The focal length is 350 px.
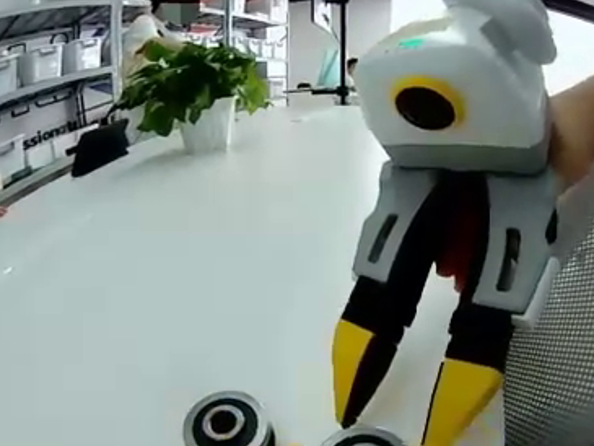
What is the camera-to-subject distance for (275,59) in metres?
4.446

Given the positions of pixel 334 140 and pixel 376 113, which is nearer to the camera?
pixel 376 113

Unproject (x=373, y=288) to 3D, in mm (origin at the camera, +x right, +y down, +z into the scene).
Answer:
(34, 30, 151)

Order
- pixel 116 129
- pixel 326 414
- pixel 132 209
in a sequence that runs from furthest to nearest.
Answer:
pixel 116 129 → pixel 132 209 → pixel 326 414

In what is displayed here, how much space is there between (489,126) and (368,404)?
0.143 meters

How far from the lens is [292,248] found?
1.057ft

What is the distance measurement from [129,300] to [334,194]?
286mm

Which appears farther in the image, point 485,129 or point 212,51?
point 212,51

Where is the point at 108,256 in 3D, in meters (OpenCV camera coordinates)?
(-0.218, 0.026, 0.353)

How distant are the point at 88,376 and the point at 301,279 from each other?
0.181 m

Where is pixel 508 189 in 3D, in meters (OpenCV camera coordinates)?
(0.086, -0.017, 0.124)

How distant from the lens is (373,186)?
47.9cm

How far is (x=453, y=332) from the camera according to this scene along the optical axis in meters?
0.115

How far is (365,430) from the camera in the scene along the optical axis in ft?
0.408

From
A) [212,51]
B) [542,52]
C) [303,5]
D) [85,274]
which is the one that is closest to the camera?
[542,52]

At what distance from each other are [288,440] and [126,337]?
15.0 cm

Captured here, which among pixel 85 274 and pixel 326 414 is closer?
pixel 326 414

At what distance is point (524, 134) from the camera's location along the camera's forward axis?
0.102 meters

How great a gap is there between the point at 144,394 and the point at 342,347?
4.98 inches

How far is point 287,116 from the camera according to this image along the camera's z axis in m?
1.411

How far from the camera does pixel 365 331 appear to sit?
14.2cm

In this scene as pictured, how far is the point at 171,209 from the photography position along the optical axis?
1.528 ft

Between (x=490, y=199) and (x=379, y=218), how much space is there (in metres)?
0.055
